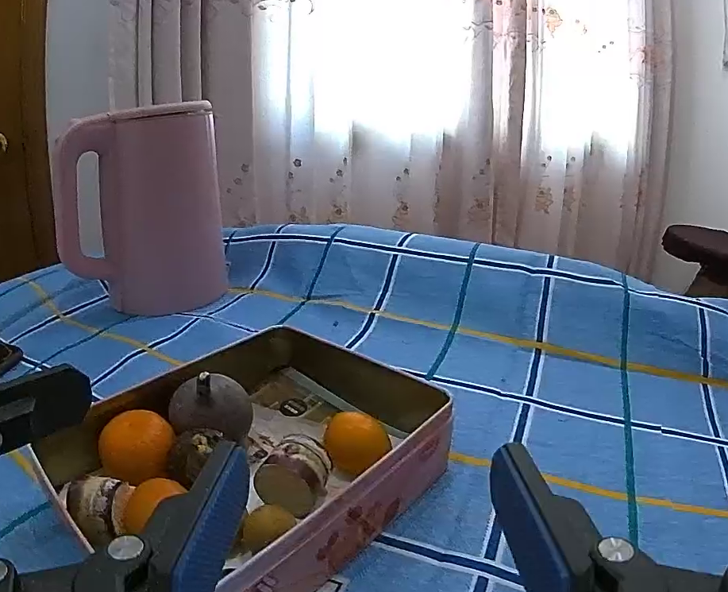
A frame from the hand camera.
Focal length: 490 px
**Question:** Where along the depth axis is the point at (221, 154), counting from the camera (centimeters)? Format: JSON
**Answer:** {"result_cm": 108.2}

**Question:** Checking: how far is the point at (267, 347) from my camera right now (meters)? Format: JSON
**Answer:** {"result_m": 0.345}

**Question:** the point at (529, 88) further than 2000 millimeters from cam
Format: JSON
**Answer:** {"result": false}

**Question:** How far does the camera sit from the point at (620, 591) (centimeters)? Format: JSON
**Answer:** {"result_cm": 6.1}

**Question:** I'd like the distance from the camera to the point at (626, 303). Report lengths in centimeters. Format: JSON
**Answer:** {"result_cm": 39.2}

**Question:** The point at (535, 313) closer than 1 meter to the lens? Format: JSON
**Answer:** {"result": true}

